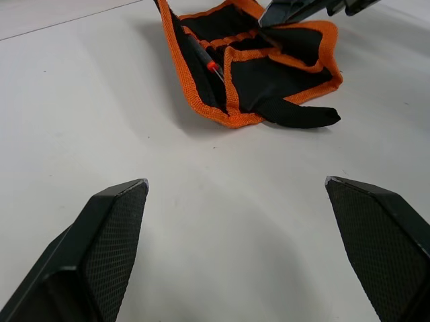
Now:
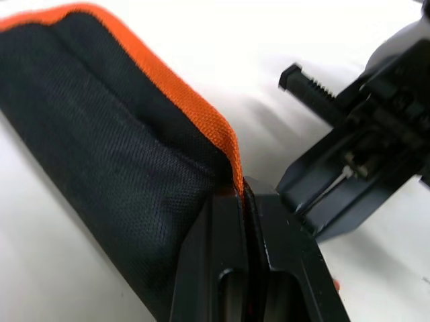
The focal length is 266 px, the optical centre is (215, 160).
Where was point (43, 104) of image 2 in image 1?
[215, 18]
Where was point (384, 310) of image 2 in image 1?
[369, 107]
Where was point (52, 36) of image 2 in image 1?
out of view
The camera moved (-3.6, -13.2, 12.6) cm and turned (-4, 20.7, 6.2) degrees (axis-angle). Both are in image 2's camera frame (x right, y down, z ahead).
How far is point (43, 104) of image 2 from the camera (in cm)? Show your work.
Same point in image 1: (215, 18)
Lens distortion: small
Without the rotation = (215, 18) rotated by (4, -20.7, -6.2) degrees = (93, -14)
Shift in y = -14 - 104 = -118 px
Pixels from centre = -14 - 160 = -174 px
Depth = (focal length * move down - pixels from centre * move ahead) / shift = (266 * (-13.2) - (-174) * 12.6) / (-118) = (-3511.2 - (-2192.4)) / (-118) = -1318.8 / (-118) = 11.2 cm
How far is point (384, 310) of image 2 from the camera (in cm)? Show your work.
Same point in image 1: (369, 107)
Lens distortion: small
Without the rotation = (369, 107) rotated by (4, -20.7, -6.2) degrees = (254, 85)
Shift in y = 85 - 310 = -225 px
Pixels from centre = 85 - 160 = -75 px
Depth = (focal length * move down - pixels from centre * move ahead) / shift = (266 * (-13.2) - (-75) * 12.6) / (-225) = (-3511.2 - (-945)) / (-225) = -2566.2 / (-225) = 11.4 cm
